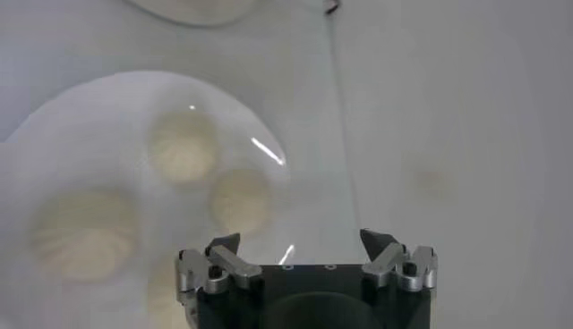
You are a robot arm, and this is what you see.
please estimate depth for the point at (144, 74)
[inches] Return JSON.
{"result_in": 12.7}

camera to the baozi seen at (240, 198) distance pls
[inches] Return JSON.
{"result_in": 15.1}

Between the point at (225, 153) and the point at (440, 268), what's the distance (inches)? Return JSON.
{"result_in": 13.7}

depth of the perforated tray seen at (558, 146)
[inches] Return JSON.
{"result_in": null}

